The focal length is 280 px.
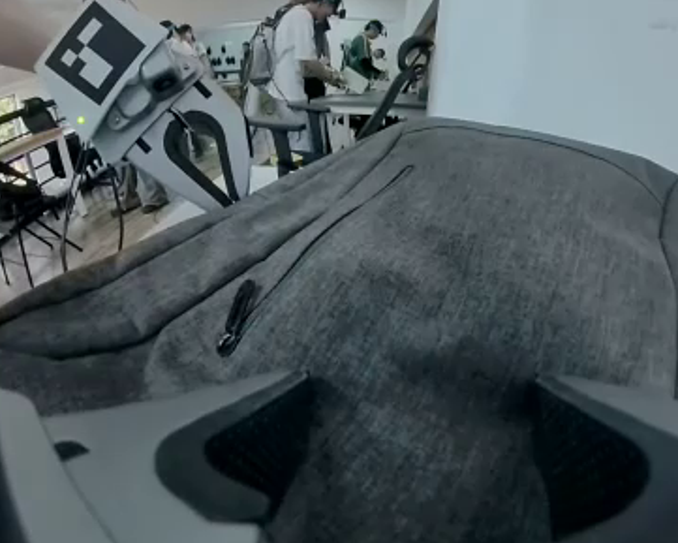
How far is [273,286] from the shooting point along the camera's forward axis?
0.484ft

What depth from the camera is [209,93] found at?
0.20 metres

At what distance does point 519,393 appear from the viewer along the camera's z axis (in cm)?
9.4

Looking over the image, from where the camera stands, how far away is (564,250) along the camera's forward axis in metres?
0.10

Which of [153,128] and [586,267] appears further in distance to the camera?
[153,128]

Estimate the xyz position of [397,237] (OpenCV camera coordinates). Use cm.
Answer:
(2.9, -1.7, 14.1)

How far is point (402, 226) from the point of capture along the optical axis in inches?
5.70

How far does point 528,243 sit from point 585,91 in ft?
1.66

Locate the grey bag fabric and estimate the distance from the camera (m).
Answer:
(408, 500), 0.078 m

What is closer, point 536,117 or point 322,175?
point 322,175

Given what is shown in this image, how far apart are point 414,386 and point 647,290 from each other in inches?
4.33

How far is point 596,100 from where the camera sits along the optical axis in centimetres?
29.5

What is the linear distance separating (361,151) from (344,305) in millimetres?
147

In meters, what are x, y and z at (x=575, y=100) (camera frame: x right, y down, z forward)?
(0.425, -0.316, 0.348)

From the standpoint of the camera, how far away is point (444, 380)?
0.316 feet

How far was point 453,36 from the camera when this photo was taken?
61.5cm

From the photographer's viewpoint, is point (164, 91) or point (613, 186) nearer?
point (613, 186)

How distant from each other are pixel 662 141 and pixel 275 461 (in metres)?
0.48
